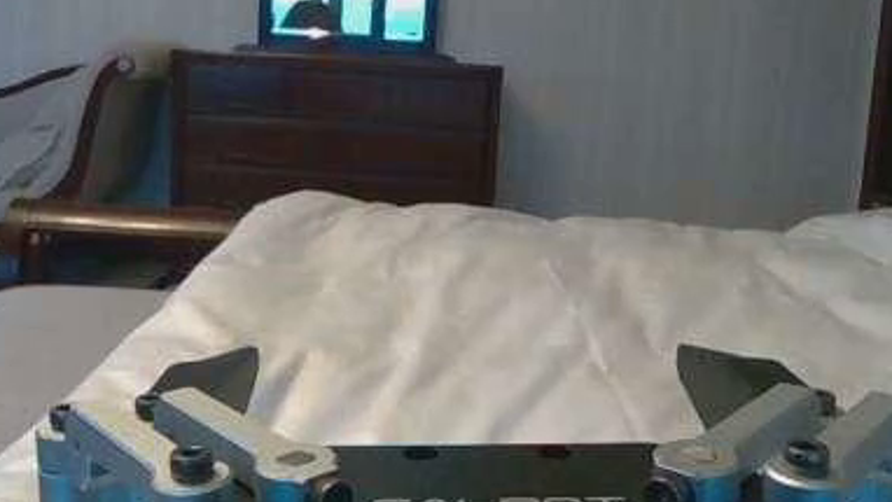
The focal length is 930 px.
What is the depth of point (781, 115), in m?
3.755
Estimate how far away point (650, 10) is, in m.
3.701
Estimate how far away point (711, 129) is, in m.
3.756
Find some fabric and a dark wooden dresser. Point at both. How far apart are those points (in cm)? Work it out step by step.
Fabric: at (433, 323), depth ≈ 100.3 cm
Dark wooden dresser: at (267, 124), depth ≈ 321.5 cm
Offset in the image plane ≈ 61.6 cm
Depth offset = 321.5 - 100.3 = 221.2 cm
Distance = √(offset in the image plane² + depth offset²) = √(61.6² + 221.2²) = 229.6 cm
